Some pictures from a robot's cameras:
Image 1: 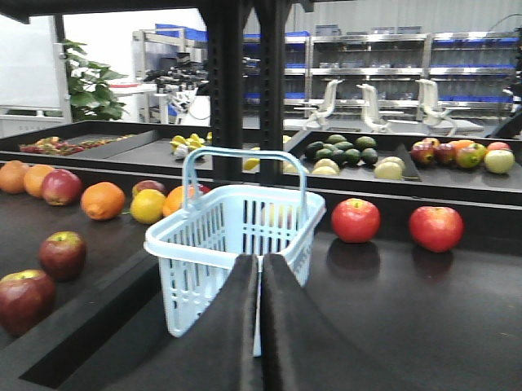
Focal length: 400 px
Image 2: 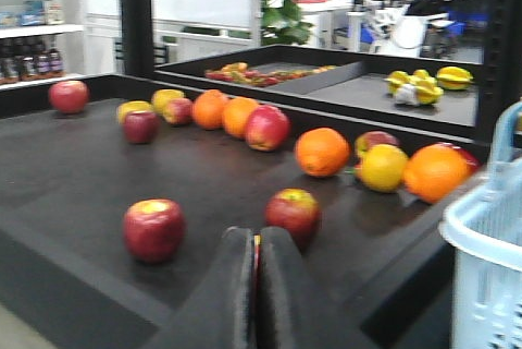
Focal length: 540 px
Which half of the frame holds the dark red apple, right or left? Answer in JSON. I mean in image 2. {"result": "left"}
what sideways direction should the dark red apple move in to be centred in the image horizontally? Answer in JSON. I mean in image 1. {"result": "right"}
